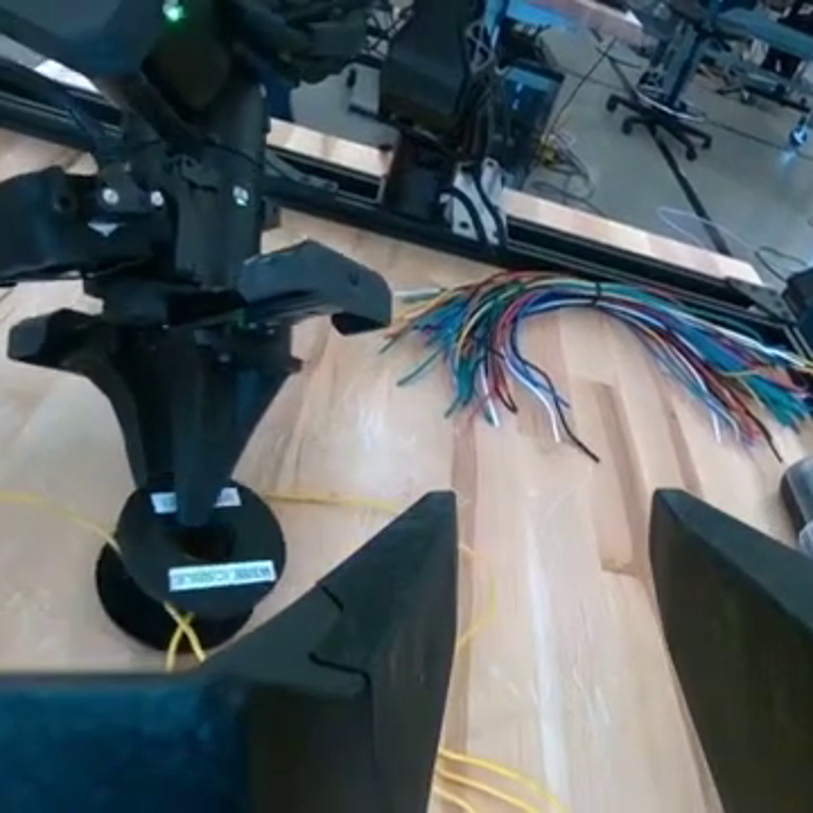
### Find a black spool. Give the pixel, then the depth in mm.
(190, 574), 274 millimetres

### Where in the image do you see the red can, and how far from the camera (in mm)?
No red can in view, so I can't say.

